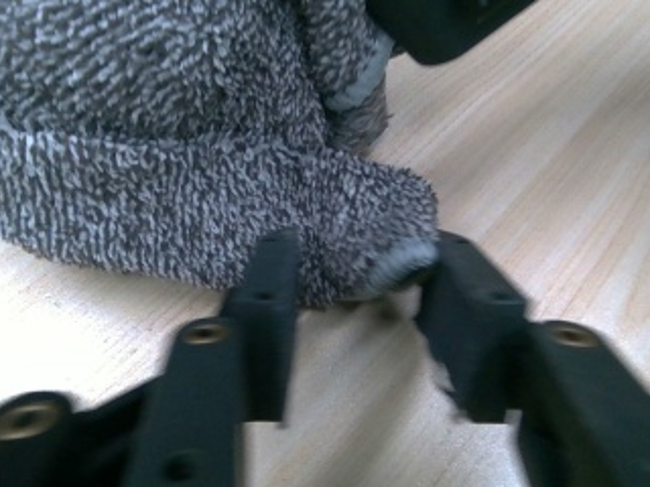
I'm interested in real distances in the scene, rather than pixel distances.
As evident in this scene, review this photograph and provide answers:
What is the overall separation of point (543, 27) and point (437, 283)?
142 millimetres

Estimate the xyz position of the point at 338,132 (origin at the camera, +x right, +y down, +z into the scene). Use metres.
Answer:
(0.003, -0.030, 0.118)

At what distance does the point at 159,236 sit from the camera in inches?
3.95

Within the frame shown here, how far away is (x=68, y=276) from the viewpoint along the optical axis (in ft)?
0.395

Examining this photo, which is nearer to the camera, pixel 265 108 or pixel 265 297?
pixel 265 297

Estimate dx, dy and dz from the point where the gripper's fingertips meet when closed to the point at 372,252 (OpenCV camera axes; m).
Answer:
(0.000, -0.006, -0.029)

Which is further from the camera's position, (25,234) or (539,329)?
(25,234)

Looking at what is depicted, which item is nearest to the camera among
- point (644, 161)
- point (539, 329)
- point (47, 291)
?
point (539, 329)

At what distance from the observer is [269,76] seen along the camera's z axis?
0.316ft

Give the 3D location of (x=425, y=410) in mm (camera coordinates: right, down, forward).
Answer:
(24, 41, 107)

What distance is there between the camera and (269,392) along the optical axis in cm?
7.4

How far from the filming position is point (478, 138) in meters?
0.145

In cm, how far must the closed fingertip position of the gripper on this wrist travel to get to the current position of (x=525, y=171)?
6.8

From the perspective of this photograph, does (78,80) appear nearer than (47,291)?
Yes

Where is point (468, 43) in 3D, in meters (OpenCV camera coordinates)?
(0.031, -0.043, 0.095)

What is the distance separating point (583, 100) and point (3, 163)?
17.2cm

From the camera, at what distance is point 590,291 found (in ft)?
0.398

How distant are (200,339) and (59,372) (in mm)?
67

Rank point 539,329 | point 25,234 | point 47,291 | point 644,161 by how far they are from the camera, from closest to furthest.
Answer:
1. point 539,329
2. point 25,234
3. point 47,291
4. point 644,161

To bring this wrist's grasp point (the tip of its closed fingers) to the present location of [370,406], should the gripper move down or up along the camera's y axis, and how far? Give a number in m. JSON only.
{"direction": "down", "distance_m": 0.032}

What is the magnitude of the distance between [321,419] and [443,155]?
0.088 metres

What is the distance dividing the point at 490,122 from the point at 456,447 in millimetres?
103

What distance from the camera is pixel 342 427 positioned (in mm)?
105

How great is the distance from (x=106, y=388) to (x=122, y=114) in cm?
6.6

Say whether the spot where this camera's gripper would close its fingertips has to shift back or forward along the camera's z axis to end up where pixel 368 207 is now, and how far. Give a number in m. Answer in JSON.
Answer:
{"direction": "back", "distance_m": 0.025}

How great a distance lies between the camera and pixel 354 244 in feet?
0.285

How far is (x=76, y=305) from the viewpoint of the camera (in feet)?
0.384
